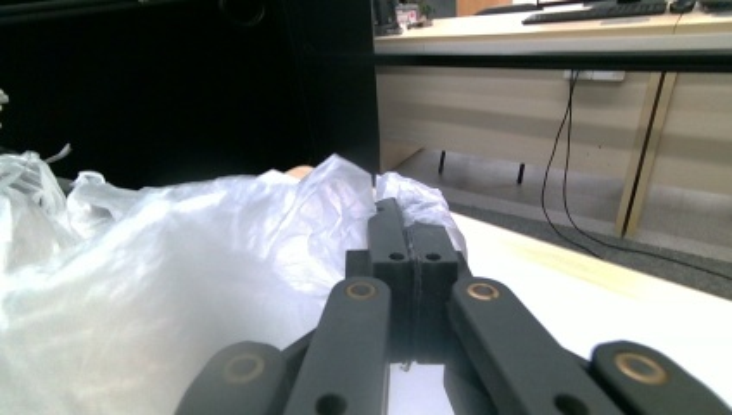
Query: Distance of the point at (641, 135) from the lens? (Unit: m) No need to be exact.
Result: 1.2
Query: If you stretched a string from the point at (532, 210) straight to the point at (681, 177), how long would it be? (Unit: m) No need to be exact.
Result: 0.5
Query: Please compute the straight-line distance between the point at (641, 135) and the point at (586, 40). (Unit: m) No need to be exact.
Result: 0.4
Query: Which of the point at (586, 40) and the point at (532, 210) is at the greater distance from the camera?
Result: point at (532, 210)
